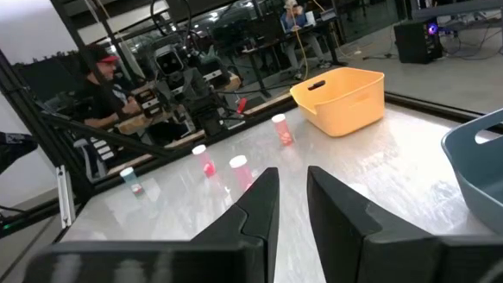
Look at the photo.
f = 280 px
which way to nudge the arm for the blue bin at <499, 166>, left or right right
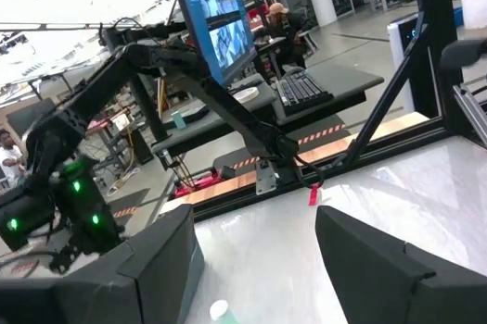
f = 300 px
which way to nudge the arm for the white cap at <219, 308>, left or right left
